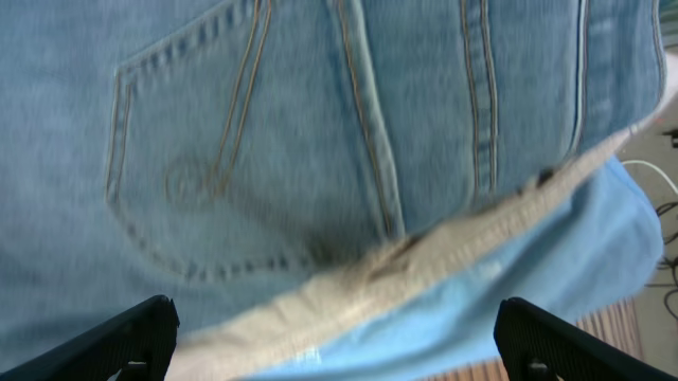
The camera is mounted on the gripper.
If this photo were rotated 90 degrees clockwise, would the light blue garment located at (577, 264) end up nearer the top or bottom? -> Bottom.
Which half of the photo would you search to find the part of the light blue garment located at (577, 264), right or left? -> Right.
